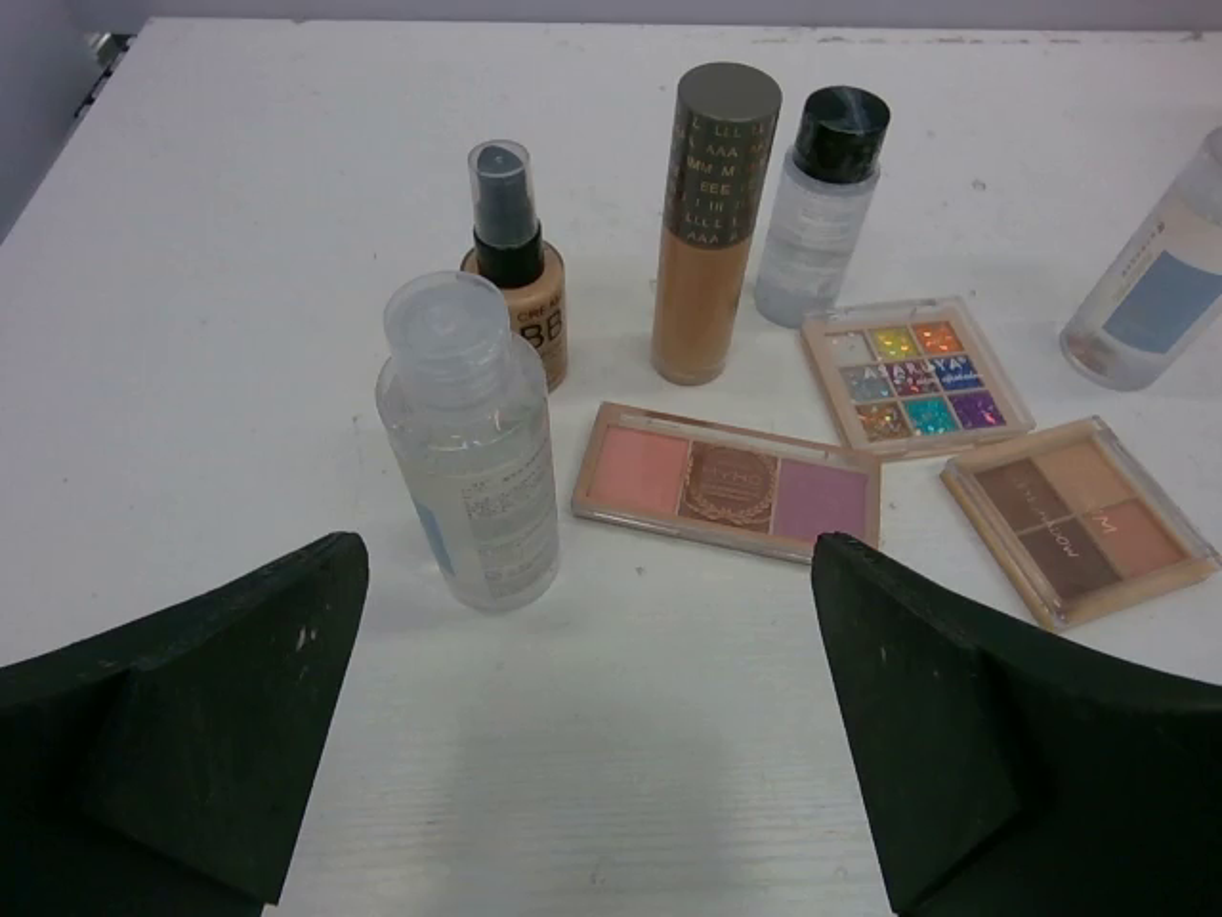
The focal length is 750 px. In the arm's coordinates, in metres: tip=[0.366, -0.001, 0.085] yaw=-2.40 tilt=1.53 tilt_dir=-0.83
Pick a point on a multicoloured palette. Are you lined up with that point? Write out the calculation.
Multicoloured palette: pixel (913, 383)
Where the gripper would land if lowered vertically: (592, 707)
Offset right in the picture ≈ 0.124 m
Offset up in the picture ≈ 0.128 m
Picture right, in the arm's axes = (cos(yaw), sin(yaw)) = (cos(-2.40), sin(-2.40)) = (-0.737, -0.675)
Picture up, in the arm's axes = (-sin(yaw), cos(yaw)) = (0.675, -0.737)
Move = offset right · picture right + offset up · picture up = 0.124 · (-0.737, -0.675) + 0.128 · (0.675, -0.737) = (-0.005, -0.178) m
Target = tip + move = (0.366, -0.001) + (-0.005, -0.178) = (0.361, -0.179) m
Distance to move = √((-0.005)² + (-0.178)²) = 0.178 m
Lined up (within 0.02 m)? 0.178 ≥ 0.02, so no
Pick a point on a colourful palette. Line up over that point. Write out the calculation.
Colourful palette: pixel (690, 478)
Where the gripper would land if lowered vertically: (592, 707)
Offset right in the picture ≈ 0.033 m
Offset up in the picture ≈ 0.080 m
Picture right, in the arm's axes = (cos(yaw), sin(yaw)) = (cos(-2.40), sin(-2.40)) = (-0.737, -0.675)
Picture up, in the arm's axes = (-sin(yaw), cos(yaw)) = (0.675, -0.737)
Move = offset right · picture right + offset up · picture up = 0.033 · (-0.737, -0.675) + 0.080 · (0.675, -0.737) = (0.030, -0.081) m
Target = tip + move = (0.366, -0.001) + (0.030, -0.081) = (0.396, -0.082) m
Distance to move = √(0.030² + (-0.081)²) = 0.086 m
Already lined up (within 0.02 m)? 0.086 ≥ 0.02, so no
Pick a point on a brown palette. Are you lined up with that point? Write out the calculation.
Brown palette: pixel (1089, 535)
Where the gripper would land if lowered vertically: (592, 707)
Offset right in the picture ≈ 0.171 m
Offset up in the picture ≈ 0.059 m
Picture right, in the arm's axes = (cos(yaw), sin(yaw)) = (cos(-2.40), sin(-2.40)) = (-0.737, -0.675)
Picture up, in the arm's axes = (-sin(yaw), cos(yaw)) = (0.675, -0.737)
Move = offset right · picture right + offset up · picture up = 0.171 · (-0.737, -0.675) + 0.059 · (0.675, -0.737) = (-0.086, -0.159) m
Target = tip + move = (0.366, -0.001) + (-0.086, -0.159) = (0.280, -0.160) m
Distance to move = √((-0.086)² + (-0.159)²) = 0.181 m
Lined up (within 0.02 m)? 0.181 ≥ 0.02, so no
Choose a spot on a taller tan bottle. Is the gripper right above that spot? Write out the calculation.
Taller tan bottle: pixel (728, 106)
Where the gripper would land if lowered vertically: (592, 707)
Offset right in the picture ≈ 0.036 m
Offset up in the picture ≈ 0.126 m
Picture right, in the arm's axes = (cos(yaw), sin(yaw)) = (cos(-2.40), sin(-2.40)) = (-0.737, -0.675)
Picture up, in the arm's axes = (-sin(yaw), cos(yaw)) = (0.675, -0.737)
Move = offset right · picture right + offset up · picture up = 0.036 · (-0.737, -0.675) + 0.126 · (0.675, -0.737) = (0.059, -0.117) m
Target = tip + move = (0.366, -0.001) + (0.059, -0.117) = (0.425, -0.118) m
Distance to move = √(0.059² + (-0.117)²) = 0.131 m
Lined up (within 0.02 m)? 0.131 ≥ 0.02, so no
